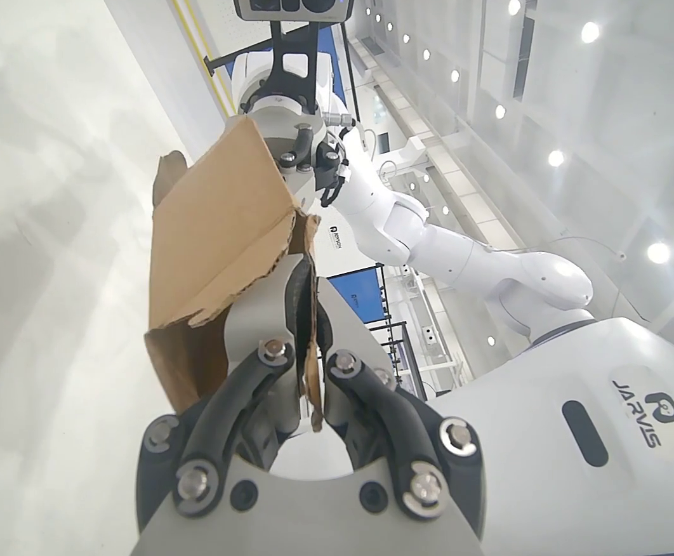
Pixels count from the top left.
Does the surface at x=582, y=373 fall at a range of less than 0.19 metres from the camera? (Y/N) N
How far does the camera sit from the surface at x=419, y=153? roughly 6.31 metres
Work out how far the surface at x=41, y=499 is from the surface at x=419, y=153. roughly 6.95 metres
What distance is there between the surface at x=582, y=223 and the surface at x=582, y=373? roughly 5.15 metres
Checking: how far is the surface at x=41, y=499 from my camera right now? roughly 0.17 metres
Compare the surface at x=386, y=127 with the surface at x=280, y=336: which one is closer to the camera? the surface at x=280, y=336
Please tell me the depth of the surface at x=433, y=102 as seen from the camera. roughly 6.34 metres
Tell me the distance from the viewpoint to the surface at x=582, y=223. roughly 4.36 metres
